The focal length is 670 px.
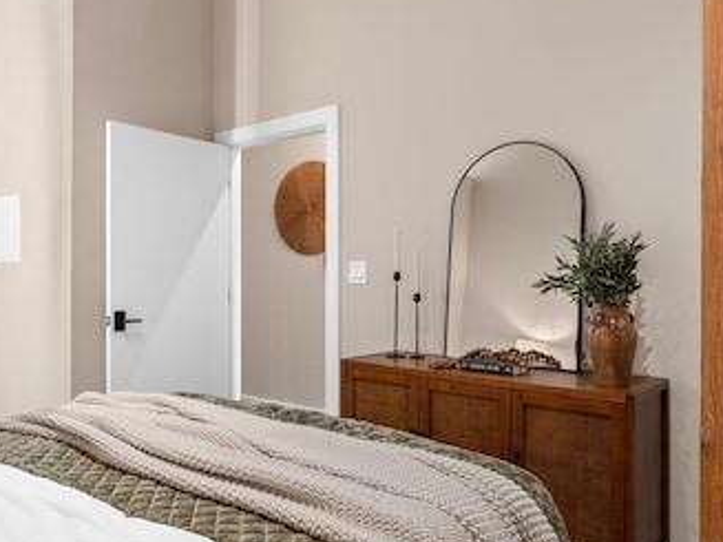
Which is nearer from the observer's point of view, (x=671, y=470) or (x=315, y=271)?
(x=671, y=470)

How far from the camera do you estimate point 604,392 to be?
7.66 feet

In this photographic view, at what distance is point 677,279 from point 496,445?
0.92m

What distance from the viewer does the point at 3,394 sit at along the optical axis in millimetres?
3973

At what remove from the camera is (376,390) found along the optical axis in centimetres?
293

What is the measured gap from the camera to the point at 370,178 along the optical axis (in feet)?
11.6

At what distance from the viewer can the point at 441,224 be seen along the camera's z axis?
3273 mm

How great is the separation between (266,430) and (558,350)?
1.53 m

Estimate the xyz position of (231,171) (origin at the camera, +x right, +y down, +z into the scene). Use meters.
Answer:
(-0.84, -0.64, 4.24)

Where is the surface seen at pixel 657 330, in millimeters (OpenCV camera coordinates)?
(1123, 227, 2688)

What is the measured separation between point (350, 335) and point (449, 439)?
1.08 meters

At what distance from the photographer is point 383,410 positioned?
290 centimetres

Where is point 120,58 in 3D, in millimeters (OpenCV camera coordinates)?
(-1388, -1218, 3741)

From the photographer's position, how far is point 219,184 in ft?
13.7

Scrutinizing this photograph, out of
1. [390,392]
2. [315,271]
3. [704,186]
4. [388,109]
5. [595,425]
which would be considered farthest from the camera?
[315,271]

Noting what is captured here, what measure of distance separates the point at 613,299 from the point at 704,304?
1.38m

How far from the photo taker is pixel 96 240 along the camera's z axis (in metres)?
3.60

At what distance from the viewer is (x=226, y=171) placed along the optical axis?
4.21 metres

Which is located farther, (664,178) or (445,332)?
(445,332)

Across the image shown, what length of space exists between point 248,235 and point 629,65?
315 cm

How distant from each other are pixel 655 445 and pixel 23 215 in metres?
3.45

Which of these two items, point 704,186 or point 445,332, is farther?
point 445,332

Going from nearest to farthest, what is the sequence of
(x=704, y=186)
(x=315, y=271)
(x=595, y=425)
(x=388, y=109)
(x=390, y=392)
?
(x=704, y=186) → (x=595, y=425) → (x=390, y=392) → (x=388, y=109) → (x=315, y=271)
